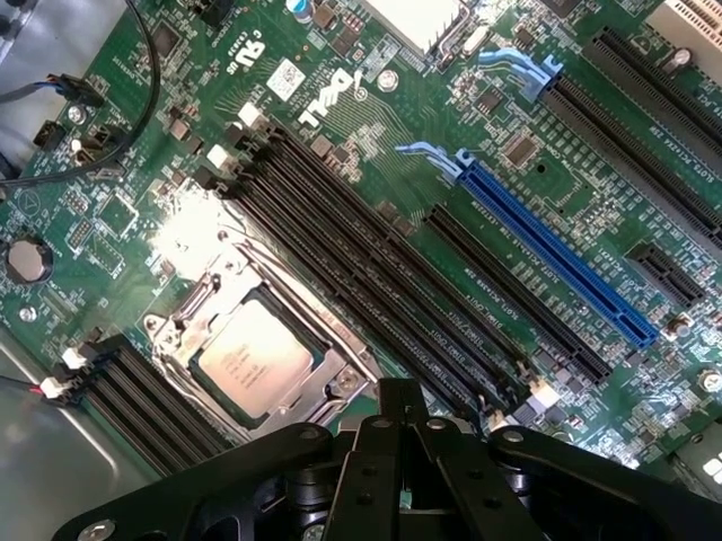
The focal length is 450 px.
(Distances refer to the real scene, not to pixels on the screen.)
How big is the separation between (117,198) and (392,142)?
0.13 metres

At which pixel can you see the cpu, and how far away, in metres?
(252,363), 0.190 metres

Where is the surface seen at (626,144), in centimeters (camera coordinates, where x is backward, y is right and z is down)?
(-14.8, 9.0, -4.4)

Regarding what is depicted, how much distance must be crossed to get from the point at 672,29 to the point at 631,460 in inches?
6.15

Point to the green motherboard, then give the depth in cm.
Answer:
(372, 145), 17.5 cm

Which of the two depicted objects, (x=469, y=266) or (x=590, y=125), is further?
(x=469, y=266)

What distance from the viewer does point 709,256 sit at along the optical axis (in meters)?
0.16

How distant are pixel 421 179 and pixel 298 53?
0.232ft

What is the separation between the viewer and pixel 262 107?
0.598ft

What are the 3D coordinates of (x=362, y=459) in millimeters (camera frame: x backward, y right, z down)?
(-93, 0, 39)

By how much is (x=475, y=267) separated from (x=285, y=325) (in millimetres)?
81

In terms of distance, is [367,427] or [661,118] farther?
[661,118]

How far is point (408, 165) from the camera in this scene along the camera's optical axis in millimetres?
174

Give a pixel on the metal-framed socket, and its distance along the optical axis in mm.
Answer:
(182,327), 199 mm

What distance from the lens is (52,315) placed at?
0.715 feet

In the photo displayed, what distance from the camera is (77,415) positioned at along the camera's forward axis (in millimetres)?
216

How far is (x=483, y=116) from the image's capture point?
166mm

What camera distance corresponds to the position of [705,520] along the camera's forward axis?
0.07 metres

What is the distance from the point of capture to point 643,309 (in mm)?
164

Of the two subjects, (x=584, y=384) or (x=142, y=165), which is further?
(x=142, y=165)
